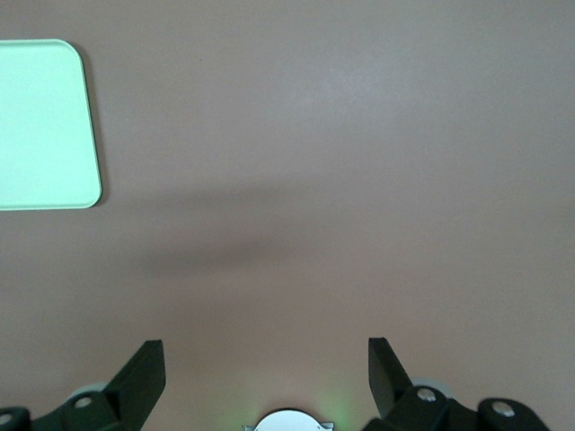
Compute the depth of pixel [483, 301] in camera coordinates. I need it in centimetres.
62.5
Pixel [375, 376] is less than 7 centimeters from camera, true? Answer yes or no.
No.
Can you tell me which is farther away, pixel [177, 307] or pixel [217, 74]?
pixel [177, 307]
